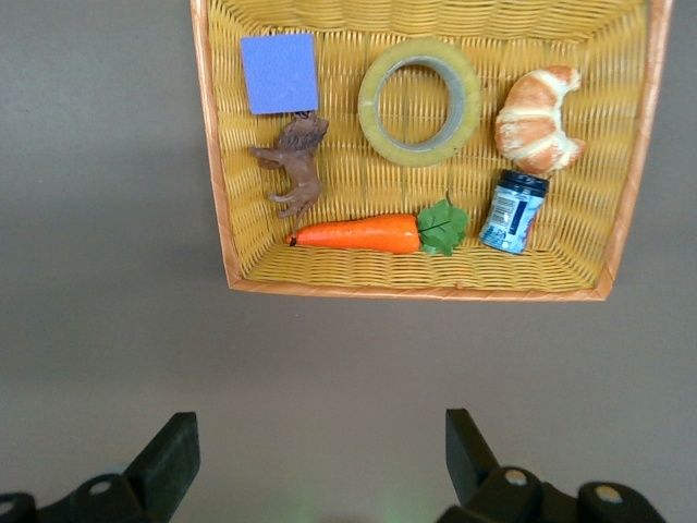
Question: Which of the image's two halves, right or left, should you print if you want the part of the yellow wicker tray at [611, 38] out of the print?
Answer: left

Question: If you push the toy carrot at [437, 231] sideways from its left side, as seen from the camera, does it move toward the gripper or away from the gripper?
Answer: away from the gripper

